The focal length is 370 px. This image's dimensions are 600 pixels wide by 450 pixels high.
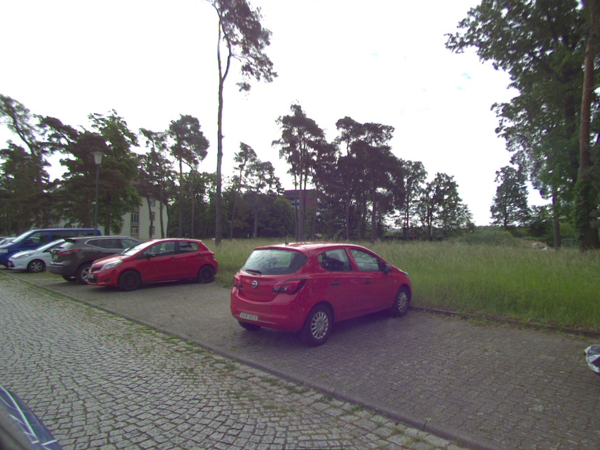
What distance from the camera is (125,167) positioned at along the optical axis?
53486 millimetres

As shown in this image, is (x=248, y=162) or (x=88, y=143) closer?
(x=88, y=143)

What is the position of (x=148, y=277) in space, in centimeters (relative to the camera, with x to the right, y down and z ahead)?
(-451, 153, 1139)

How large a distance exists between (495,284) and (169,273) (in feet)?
30.0

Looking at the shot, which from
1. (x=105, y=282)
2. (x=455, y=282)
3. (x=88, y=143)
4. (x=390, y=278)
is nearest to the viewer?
(x=390, y=278)

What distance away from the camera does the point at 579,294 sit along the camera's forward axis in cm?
661

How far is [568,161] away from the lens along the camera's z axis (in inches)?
896

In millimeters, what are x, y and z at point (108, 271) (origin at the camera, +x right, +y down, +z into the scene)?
(-5347, 1274, 10733)

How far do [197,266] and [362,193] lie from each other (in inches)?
1777

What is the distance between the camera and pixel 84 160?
143ft

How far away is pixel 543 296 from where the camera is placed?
6.81 metres

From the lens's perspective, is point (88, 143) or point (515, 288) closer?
point (515, 288)

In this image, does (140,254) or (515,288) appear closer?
(515,288)

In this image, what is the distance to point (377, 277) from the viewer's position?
6.54 m

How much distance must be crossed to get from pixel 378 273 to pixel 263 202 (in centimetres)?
7143

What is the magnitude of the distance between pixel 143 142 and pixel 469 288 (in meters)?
73.4

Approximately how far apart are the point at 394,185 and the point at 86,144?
130ft

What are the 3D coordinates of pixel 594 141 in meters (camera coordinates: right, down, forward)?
(16.36, -4.54, 20.11)

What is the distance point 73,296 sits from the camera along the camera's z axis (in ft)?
33.6

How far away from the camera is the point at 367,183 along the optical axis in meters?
60.8

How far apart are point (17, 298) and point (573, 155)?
101ft

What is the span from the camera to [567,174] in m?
22.8

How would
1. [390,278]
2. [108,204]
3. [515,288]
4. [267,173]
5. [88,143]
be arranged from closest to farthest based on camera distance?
1. [390,278]
2. [515,288]
3. [88,143]
4. [108,204]
5. [267,173]
